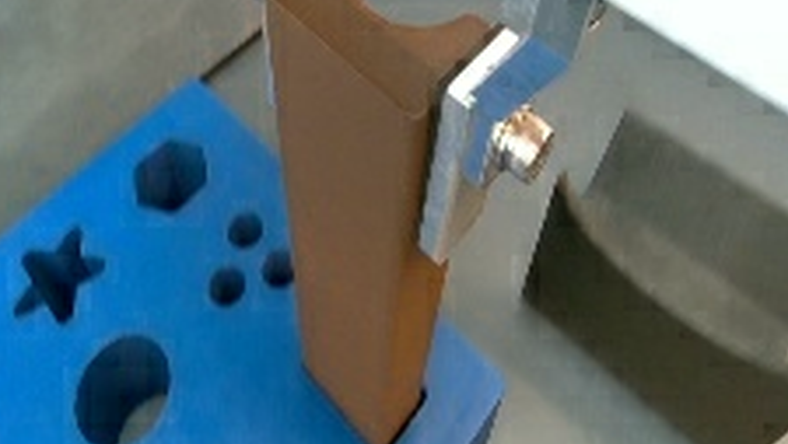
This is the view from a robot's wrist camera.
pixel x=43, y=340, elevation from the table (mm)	49
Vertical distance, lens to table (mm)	263
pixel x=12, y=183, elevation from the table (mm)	20
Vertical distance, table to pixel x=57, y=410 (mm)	49
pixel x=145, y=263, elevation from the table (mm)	49
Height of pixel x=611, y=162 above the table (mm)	18
